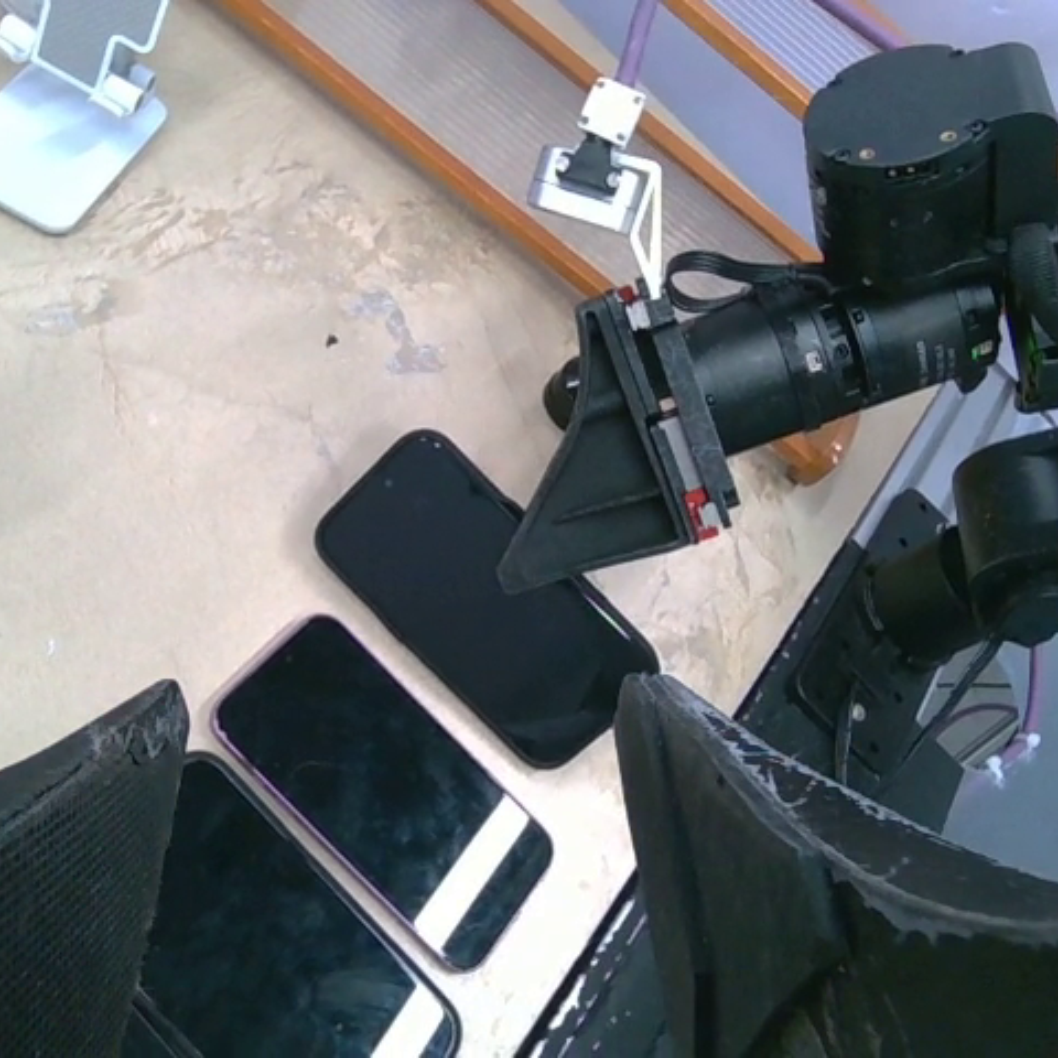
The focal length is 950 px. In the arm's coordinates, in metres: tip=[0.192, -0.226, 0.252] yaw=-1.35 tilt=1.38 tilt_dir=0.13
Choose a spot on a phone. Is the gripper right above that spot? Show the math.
Phone: pixel (322, 726)
Going straight down, the gripper lands at: (192, 914)
Gap right in the image ≈ 0.041 m
Gap up in the image ≈ 0.075 m
Image right, in the arm's axes = (cos(yaw), sin(yaw)) = (cos(-1.35), sin(-1.35)) = (0.219, -0.976)
Image up, in the arm's axes = (-sin(yaw), cos(yaw)) = (0.976, 0.219)
Move = gap right × image right + gap up × image up = 0.041 × (0.219, -0.976) + 0.075 × (0.976, 0.219) = (0.082, -0.024) m
Goal = tip + move = (0.192, -0.226) + (0.082, -0.024) = (0.274, -0.250) m
Length of the move = √(0.082² + (-0.024)²) = 0.085 m
Lined up (within 0.02 m)? 0.085 ≥ 0.02, so no
